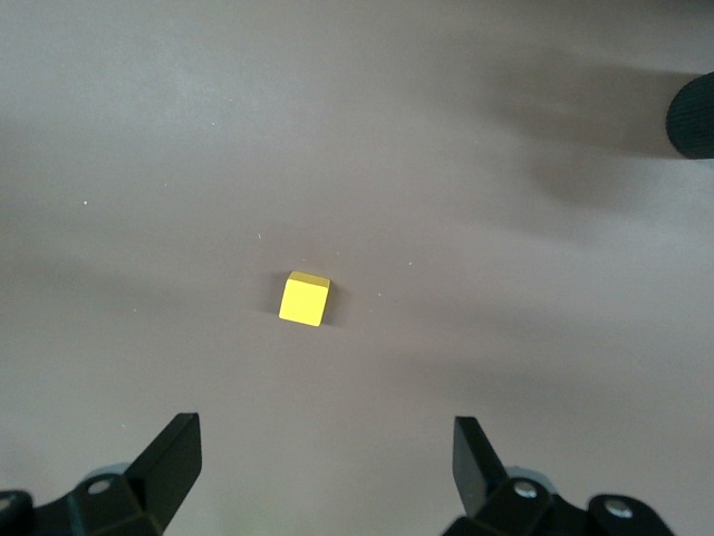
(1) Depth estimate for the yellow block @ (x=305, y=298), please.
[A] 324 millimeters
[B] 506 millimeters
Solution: [B]
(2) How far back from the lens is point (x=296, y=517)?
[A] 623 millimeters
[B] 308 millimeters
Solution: [A]
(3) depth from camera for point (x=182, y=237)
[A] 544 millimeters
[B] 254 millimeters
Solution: [A]
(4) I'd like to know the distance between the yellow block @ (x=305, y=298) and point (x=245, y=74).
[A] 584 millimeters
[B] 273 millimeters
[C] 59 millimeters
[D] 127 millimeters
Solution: [B]
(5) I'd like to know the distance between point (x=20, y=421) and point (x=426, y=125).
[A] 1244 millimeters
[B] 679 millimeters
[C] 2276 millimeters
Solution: [B]
